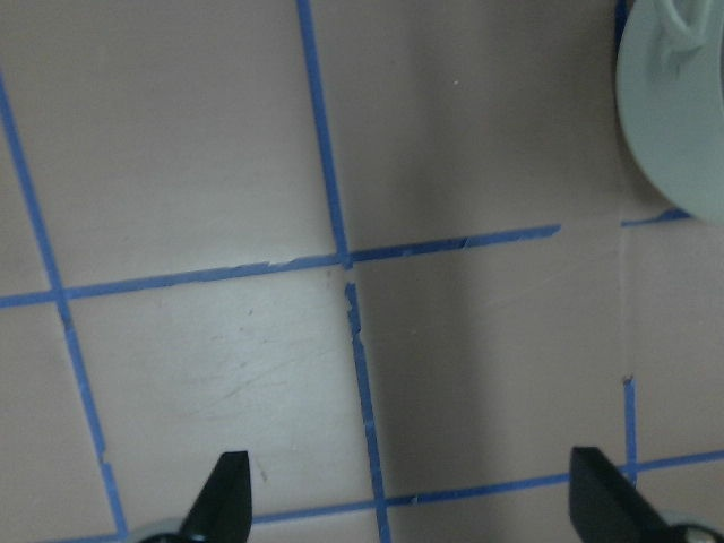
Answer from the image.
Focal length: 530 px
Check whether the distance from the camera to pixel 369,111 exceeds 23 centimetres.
Yep.
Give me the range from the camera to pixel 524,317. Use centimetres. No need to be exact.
46 centimetres.
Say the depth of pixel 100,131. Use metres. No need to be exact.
0.40 metres.
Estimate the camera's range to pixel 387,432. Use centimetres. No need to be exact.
48 centimetres.
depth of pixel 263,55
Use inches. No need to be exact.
16 inches.
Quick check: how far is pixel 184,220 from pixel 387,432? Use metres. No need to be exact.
0.25 metres.
